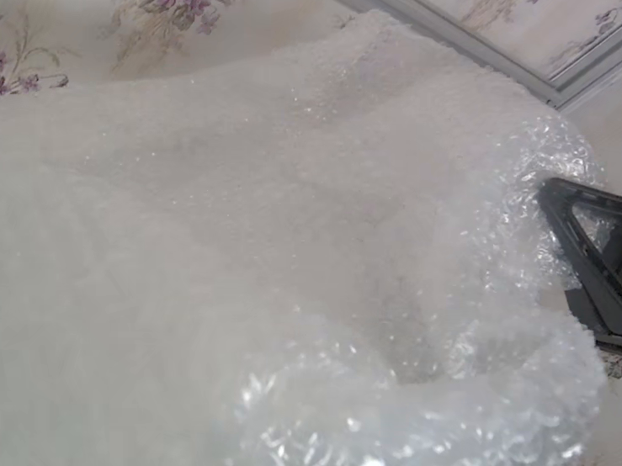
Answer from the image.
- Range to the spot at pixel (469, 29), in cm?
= 65.0
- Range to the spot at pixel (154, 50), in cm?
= 50.8
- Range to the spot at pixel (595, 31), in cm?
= 72.9
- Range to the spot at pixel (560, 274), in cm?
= 30.6
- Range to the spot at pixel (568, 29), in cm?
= 70.7
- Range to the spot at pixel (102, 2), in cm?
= 44.8
